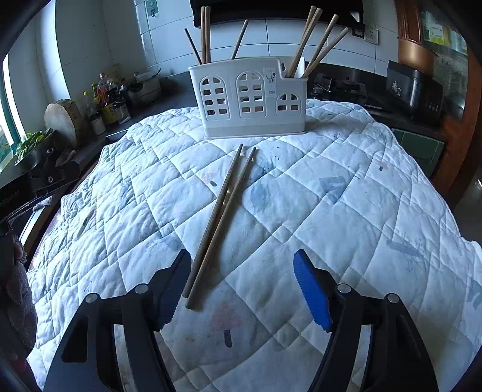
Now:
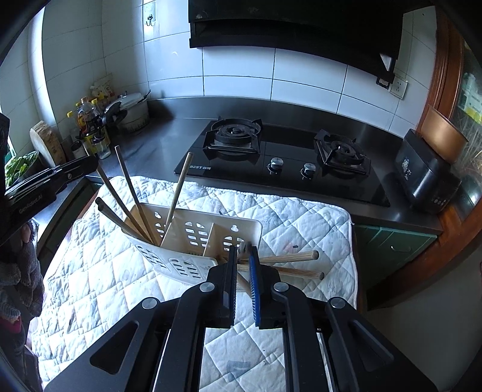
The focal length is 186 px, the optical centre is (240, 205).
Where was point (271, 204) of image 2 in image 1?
hidden
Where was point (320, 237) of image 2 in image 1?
[346, 112]
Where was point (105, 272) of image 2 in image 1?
[145, 158]
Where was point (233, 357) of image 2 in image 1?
[322, 174]
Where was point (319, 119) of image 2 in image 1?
[313, 69]
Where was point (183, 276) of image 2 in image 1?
[244, 118]
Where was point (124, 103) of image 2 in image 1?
[139, 77]
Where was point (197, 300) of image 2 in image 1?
on the gripper
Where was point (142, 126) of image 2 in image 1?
[157, 98]
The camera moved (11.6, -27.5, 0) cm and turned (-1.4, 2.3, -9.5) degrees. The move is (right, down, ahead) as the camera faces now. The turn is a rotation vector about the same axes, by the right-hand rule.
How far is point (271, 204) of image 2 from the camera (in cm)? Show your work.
In image 1: hidden, so can't triangulate
Depth by eye ≈ 44.9 cm
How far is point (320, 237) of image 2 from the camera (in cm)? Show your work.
In image 1: (346, 112)
Lens distortion: too large to triangulate
Depth by eye ≈ 38.7 cm
